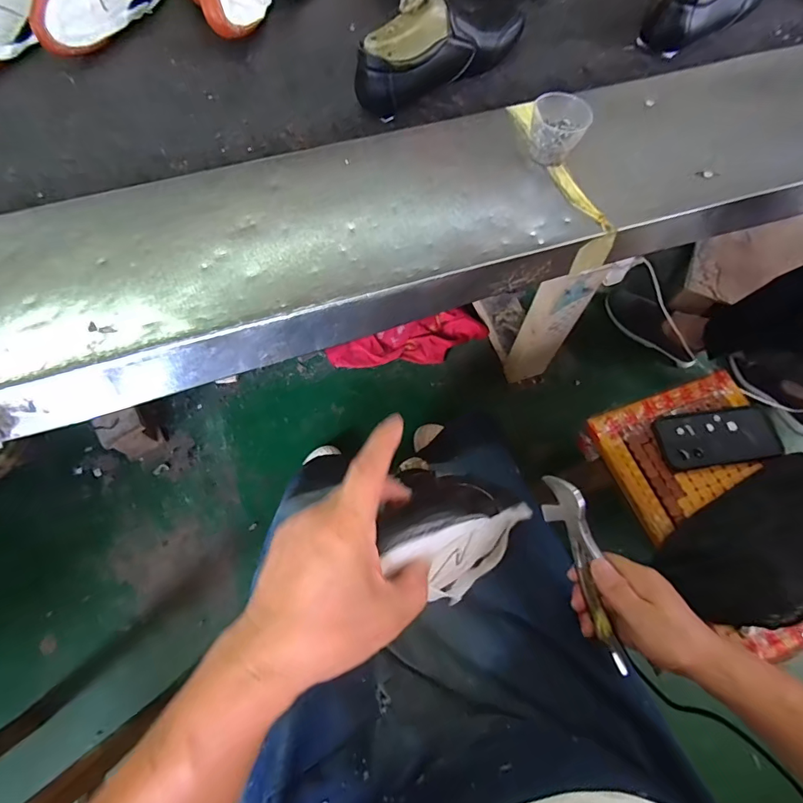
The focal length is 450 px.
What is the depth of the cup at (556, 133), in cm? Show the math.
Opposite edges: (556, 91), (556, 166)
Physical span parallel to the image plane ~ 8.4 cm
Apparent span = 166 - 91 = 75 px
Distance from the camera = focal length * physical span / apparent span = 450 * 8.4 / 75 = 50.4 cm
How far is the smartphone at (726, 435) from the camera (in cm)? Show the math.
Opposite edges: (657, 445), (775, 429)
Physical span parallel to the image plane ~ 17.0 cm
Apparent span = sqrt((775 - 657)**2 + (445 - 429)**2) = 119 px
Distance from the camera = focal length * physical span / apparent span = 450 * 17.0 / 119 = 64.3 cm
